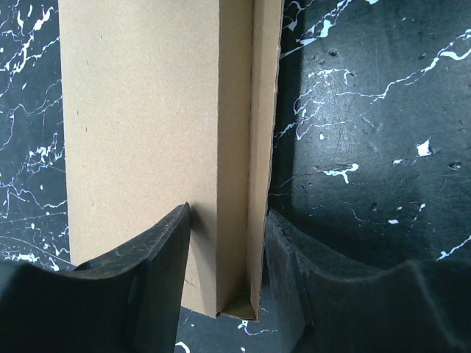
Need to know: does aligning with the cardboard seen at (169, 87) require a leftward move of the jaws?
yes
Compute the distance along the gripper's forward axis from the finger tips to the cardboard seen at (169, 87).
Only counting the approach direction, the cardboard seen at (169, 87) is forward of the fingertip plane by 4.9 centimetres.
